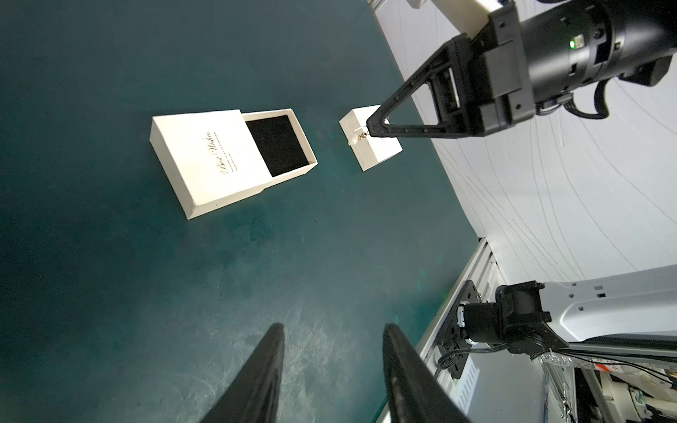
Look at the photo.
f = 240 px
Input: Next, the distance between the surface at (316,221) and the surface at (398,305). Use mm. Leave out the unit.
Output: 176
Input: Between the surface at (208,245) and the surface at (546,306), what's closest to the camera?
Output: surface at (208,245)
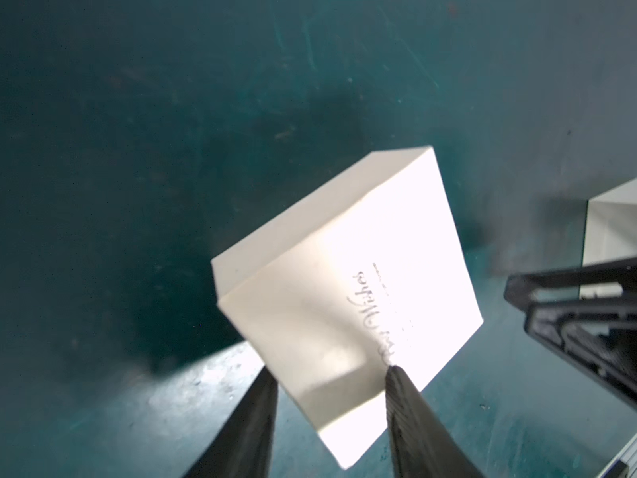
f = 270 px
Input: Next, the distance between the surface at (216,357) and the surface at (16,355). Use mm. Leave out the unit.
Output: 55
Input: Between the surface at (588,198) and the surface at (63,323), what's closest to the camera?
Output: surface at (63,323)
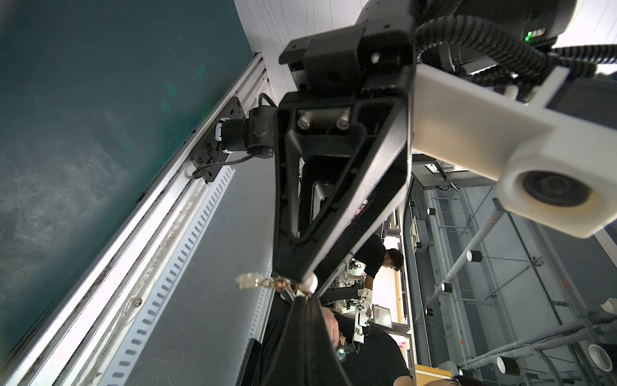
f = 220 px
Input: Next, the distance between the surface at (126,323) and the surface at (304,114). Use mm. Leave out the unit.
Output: 344
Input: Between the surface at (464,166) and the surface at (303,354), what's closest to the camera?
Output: surface at (303,354)
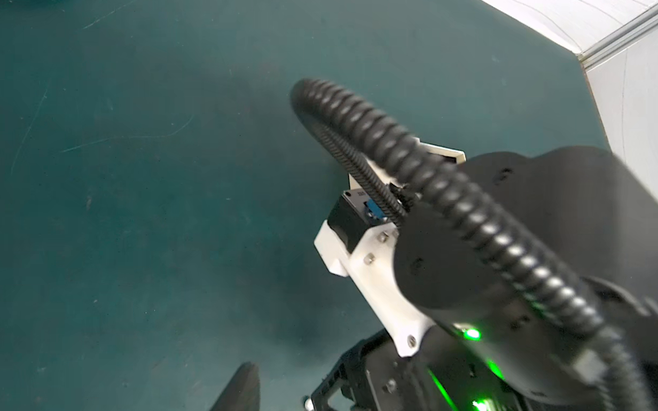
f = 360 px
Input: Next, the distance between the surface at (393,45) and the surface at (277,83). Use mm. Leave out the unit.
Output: 189
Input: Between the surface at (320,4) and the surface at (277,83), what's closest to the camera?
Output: surface at (277,83)
